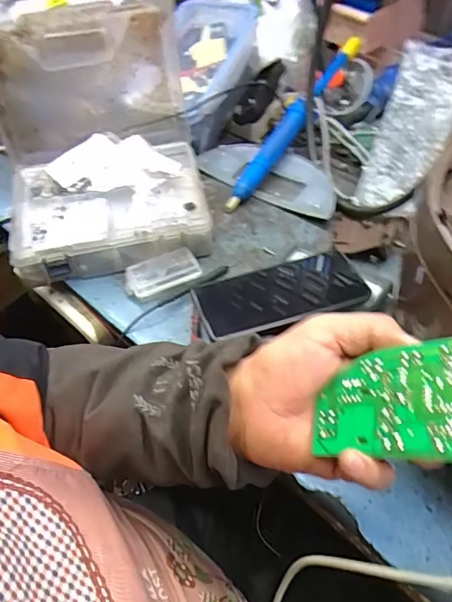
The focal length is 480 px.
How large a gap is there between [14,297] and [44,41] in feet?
1.288

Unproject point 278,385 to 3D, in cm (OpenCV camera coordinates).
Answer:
(3.2, 5.3, 29.3)

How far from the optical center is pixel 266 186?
70.0 cm

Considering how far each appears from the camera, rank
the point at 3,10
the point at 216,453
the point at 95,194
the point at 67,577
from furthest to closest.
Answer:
the point at 3,10, the point at 95,194, the point at 216,453, the point at 67,577

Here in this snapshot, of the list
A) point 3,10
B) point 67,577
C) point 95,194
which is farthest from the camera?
point 3,10

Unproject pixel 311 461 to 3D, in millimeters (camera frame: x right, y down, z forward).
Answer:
(53, 102, 292)

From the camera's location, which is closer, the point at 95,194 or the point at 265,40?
the point at 95,194

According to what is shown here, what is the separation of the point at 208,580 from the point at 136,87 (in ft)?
1.879

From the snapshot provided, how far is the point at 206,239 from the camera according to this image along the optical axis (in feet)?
1.914

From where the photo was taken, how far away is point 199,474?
312 mm

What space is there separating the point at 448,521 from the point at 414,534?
3.2 cm

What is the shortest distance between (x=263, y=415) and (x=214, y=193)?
467 mm

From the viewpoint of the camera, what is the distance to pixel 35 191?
0.616 metres

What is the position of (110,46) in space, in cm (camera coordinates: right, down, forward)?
(-13.5, -28.9, 59.0)

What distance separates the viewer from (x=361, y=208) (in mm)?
638

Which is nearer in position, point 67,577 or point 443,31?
point 67,577

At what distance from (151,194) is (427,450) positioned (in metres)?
0.461

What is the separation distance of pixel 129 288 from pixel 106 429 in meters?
0.246

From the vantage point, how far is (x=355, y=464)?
0.251 meters

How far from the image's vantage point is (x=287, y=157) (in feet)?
2.366

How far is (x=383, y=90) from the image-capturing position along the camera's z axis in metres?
0.724

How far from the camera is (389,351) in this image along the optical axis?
0.919 feet
